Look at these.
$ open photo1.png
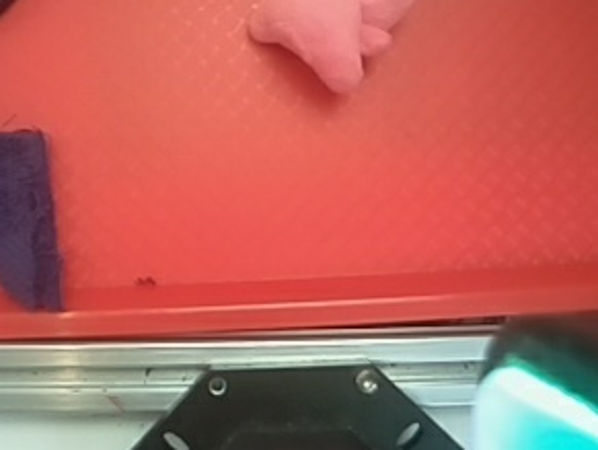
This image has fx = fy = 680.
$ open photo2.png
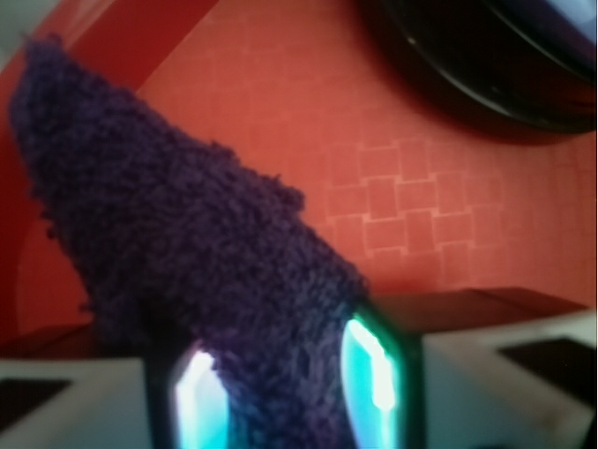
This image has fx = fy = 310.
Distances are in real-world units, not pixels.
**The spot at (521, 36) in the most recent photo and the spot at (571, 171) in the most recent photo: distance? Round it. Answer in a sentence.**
Taking depth into account, the spot at (521, 36) in the most recent photo and the spot at (571, 171) in the most recent photo are 4 centimeters apart.

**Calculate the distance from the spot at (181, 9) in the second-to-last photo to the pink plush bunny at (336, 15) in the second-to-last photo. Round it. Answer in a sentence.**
The spot at (181, 9) in the second-to-last photo and the pink plush bunny at (336, 15) in the second-to-last photo sit about 7 centimeters from each other.

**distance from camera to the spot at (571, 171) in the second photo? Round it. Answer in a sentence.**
The spot at (571, 171) in the second photo sits 7 centimeters from the camera.

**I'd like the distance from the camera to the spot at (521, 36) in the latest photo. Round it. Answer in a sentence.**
The scene depth at the spot at (521, 36) in the latest photo is 5 centimeters.

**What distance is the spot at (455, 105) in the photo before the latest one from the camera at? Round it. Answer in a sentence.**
The distance between the lens and the spot at (455, 105) in the photo before the latest one is 30 centimeters.

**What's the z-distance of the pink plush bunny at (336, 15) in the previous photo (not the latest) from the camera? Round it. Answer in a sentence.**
The pink plush bunny at (336, 15) in the previous photo (not the latest) has a depth from the camera of 26 centimeters.

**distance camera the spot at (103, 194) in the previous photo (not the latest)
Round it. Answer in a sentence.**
The camera sees the spot at (103, 194) in the previous photo (not the latest) at a depth of 28 centimeters.

